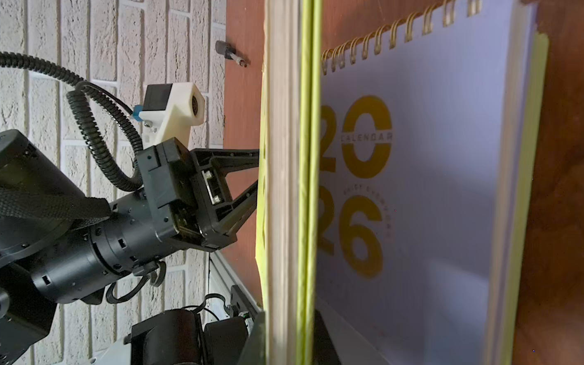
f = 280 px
Which sits further from the lens, the spot at pixel <312, 194> or the spot at pixel <485, 333>?
the spot at pixel <485, 333>
Which one is deeper in the image, the lavender calendar at <423, 183> or the spot at pixel <282, 4>?
the lavender calendar at <423, 183>
Tell me how far into the scene the spot at pixel <314, 156> sits, measured from the camera.
63 millimeters
Which is at less depth: the spot at pixel <256, 340> or the spot at pixel <62, 50>?
the spot at pixel <256, 340>
